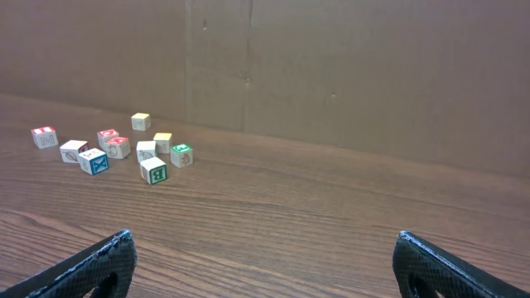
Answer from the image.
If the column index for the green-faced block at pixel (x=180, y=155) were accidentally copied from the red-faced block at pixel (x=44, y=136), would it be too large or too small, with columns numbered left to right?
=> too small
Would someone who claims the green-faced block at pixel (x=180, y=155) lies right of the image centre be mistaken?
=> yes
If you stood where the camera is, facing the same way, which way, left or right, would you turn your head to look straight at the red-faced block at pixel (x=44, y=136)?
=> left
